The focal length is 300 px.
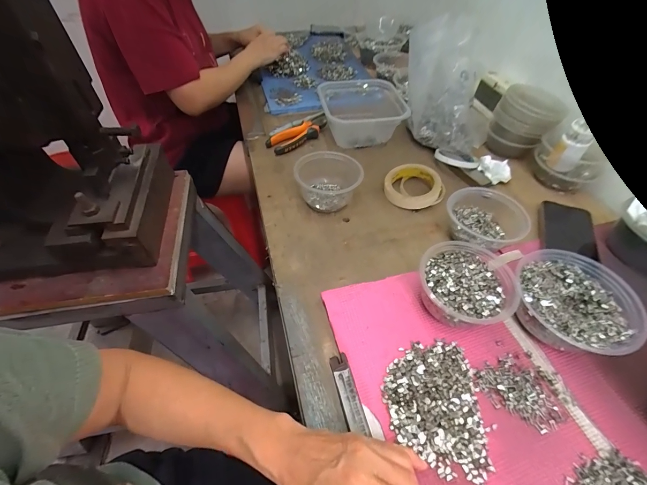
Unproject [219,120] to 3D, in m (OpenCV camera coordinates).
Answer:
(-0.280, -0.329, 0.818)

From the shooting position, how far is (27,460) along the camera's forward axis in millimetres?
205

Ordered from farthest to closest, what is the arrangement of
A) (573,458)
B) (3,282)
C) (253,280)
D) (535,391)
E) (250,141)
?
(253,280)
(250,141)
(3,282)
(535,391)
(573,458)

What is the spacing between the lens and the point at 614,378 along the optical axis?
0.354 meters

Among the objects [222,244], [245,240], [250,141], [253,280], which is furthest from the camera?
[245,240]

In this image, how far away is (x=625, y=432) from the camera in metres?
0.325

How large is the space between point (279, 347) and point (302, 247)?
67.7cm

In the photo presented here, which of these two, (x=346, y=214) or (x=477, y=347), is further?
(x=346, y=214)

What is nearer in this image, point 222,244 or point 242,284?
point 222,244

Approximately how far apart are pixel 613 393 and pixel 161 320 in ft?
2.141

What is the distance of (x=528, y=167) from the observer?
0.627 metres

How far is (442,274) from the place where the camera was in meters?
0.385

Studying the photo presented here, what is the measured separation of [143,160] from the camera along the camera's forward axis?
531 mm

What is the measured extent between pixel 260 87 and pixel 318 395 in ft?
2.520

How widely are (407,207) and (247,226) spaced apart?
86.6 cm

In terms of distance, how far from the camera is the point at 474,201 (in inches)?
22.37

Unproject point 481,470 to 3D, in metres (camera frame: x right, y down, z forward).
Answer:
(0.156, 0.225, 0.300)

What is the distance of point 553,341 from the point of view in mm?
367

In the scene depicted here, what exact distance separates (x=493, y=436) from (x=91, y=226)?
56.7cm

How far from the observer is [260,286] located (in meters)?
1.038

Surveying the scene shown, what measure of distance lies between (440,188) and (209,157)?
72.0 centimetres

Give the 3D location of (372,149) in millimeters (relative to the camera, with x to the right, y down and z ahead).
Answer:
(106, -203, 662)

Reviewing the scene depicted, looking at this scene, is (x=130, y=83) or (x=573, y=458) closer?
(x=573, y=458)
